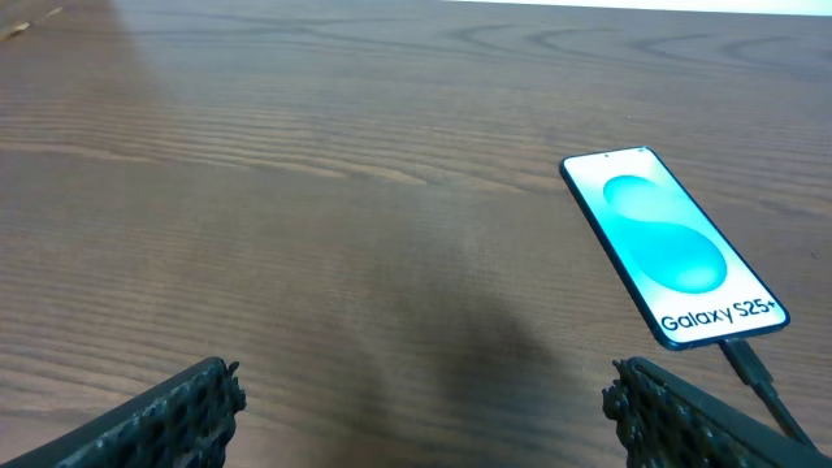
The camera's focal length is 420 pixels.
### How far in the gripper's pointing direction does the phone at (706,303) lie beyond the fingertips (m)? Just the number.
0.125

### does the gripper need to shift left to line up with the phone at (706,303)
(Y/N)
N.

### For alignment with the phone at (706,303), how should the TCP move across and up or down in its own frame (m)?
0.163 right; 0.066 down

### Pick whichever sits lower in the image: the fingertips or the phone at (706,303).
The fingertips.

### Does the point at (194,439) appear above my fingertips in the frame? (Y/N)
N.

